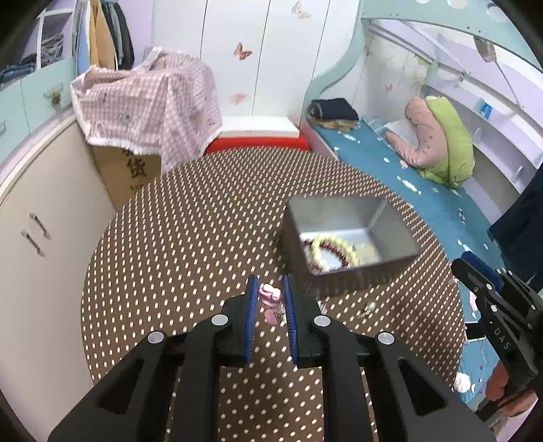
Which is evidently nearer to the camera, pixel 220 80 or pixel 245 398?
pixel 245 398

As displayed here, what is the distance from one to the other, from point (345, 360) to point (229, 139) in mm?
1310

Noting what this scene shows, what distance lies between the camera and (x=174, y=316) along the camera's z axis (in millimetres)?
190

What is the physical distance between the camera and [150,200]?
0.29m

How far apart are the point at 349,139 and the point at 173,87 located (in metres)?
1.10

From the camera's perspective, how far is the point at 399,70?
1.16m

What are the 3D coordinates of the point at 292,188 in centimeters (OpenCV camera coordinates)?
(3.4, -6.7, 35.1)

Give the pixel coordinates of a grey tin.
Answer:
(397, 231)

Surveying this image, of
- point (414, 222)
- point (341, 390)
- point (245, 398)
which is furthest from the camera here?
point (414, 222)

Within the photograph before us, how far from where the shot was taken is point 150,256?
0.757 feet

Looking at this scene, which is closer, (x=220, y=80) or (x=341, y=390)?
(x=341, y=390)

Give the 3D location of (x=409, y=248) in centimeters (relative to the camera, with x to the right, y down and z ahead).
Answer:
(16.5, 2.4, 21.5)

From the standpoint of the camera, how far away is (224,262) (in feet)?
0.79

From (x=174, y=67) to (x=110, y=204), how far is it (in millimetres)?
786

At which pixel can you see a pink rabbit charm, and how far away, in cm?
(269, 300), 12.8 cm

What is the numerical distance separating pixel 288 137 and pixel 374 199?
1.17 meters

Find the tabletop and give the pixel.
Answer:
[176, 258]

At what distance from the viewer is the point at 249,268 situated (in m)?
0.24

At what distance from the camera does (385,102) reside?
141.2cm

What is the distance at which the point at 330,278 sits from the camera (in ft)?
0.59
